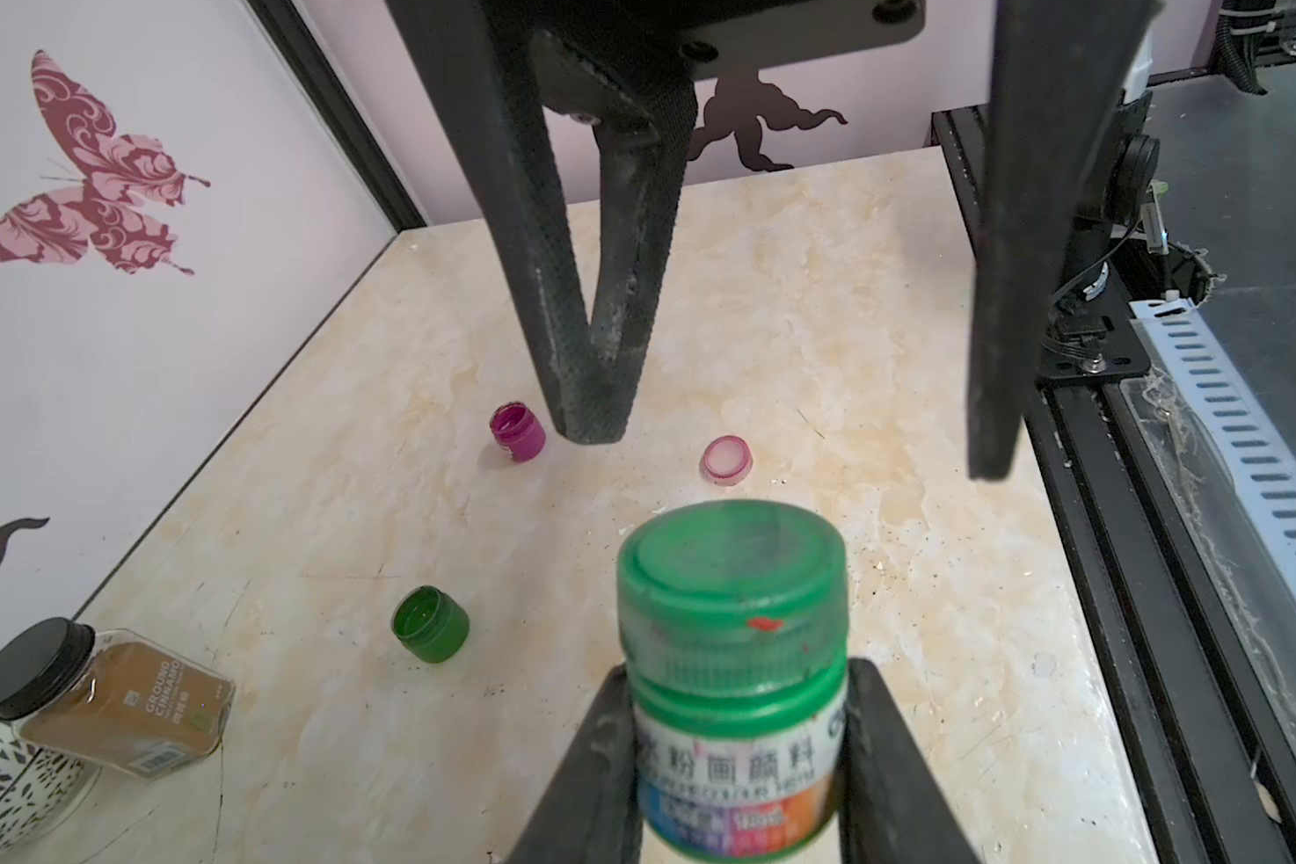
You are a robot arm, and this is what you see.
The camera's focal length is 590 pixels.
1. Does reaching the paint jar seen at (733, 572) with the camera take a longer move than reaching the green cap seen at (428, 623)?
No.
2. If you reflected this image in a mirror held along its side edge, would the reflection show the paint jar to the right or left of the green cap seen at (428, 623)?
Left.
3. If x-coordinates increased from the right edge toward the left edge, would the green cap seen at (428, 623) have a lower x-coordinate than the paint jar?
No.
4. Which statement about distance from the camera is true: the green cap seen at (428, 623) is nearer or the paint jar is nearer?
The paint jar is nearer.
